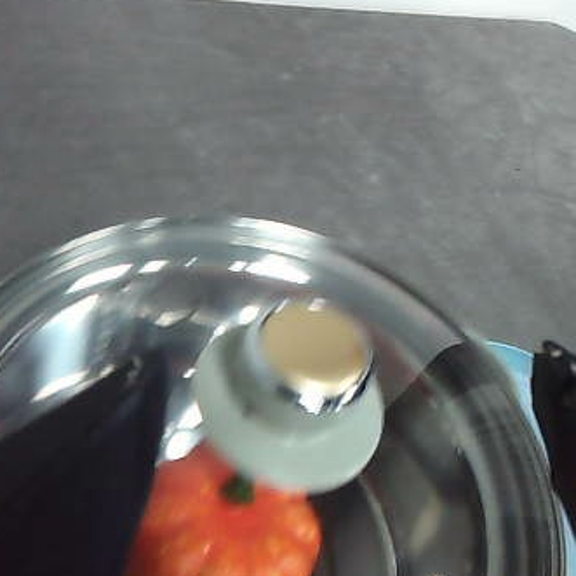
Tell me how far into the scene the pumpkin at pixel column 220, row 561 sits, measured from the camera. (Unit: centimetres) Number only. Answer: 29.3
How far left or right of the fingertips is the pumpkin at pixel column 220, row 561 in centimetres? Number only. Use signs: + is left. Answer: +5.0
